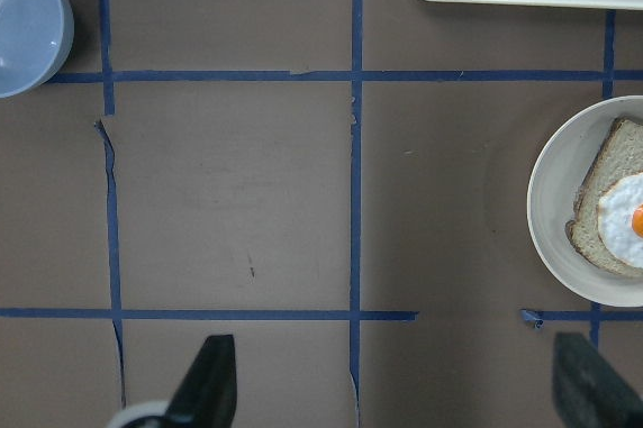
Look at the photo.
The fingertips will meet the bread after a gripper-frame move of 0.251 metres right, 0.032 metres up and 0.328 metres forward.
